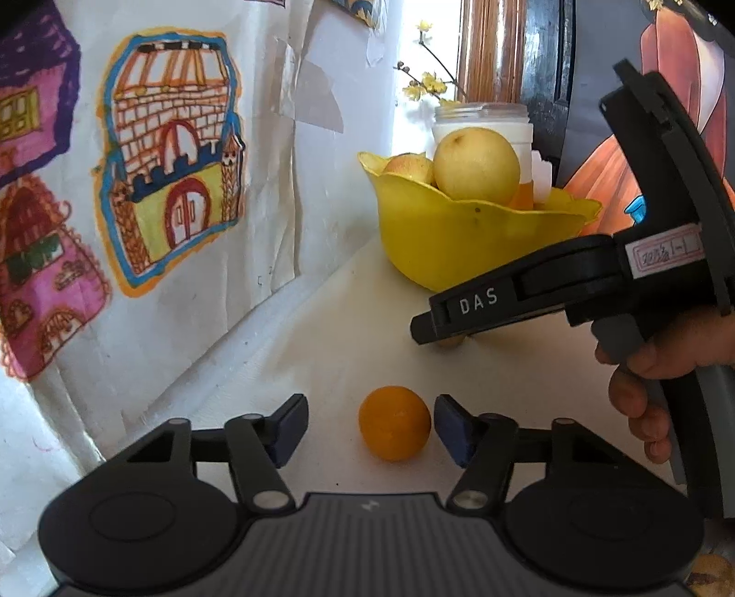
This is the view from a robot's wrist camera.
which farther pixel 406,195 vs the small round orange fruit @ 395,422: pixel 406,195
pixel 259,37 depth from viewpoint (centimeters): 12.1
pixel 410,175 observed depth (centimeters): 22.6
